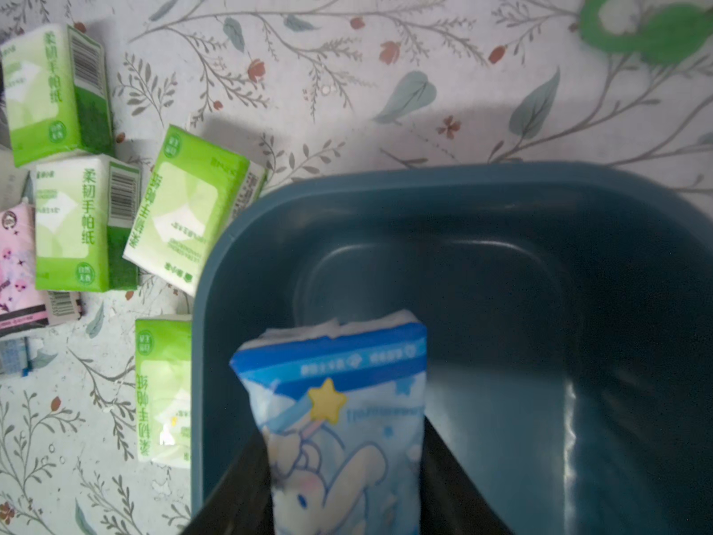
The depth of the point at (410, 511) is 7.4 centimeters.
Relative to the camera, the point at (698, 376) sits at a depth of 8.9 centimeters.
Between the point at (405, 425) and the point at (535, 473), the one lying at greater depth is the point at (535, 473).
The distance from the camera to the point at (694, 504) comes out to 9.3 centimeters.
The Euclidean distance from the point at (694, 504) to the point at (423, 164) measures 14.4 centimeters.
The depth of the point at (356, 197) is 9.9 centimeters.
